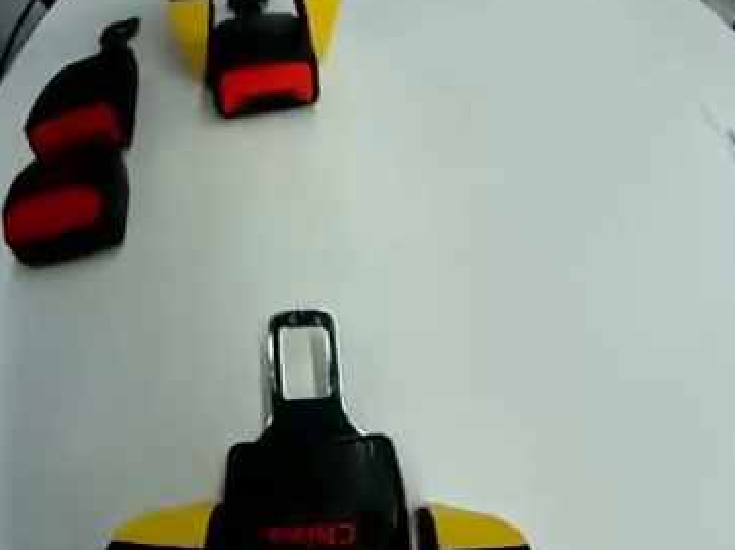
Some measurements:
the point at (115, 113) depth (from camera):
6 inches
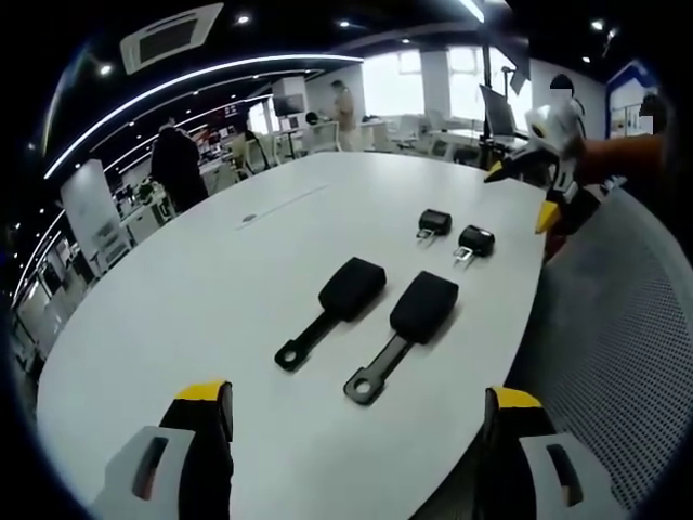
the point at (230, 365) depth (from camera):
9 inches
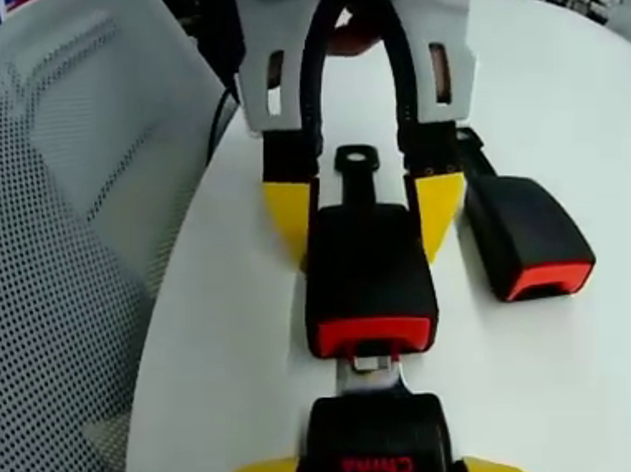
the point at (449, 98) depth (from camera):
5 inches
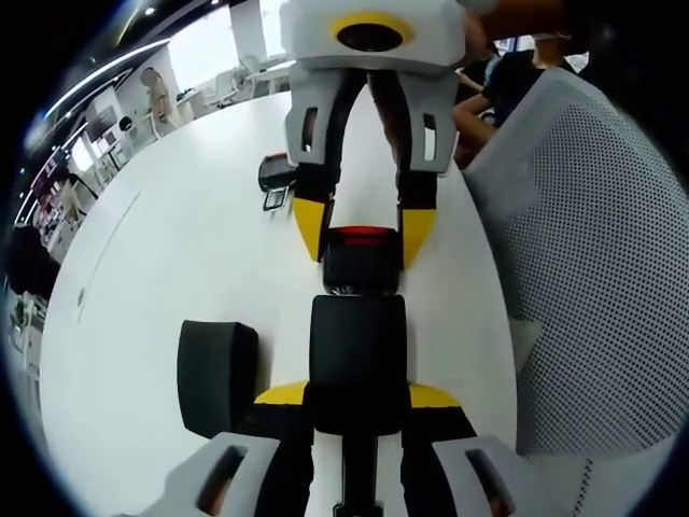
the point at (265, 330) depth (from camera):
6 inches
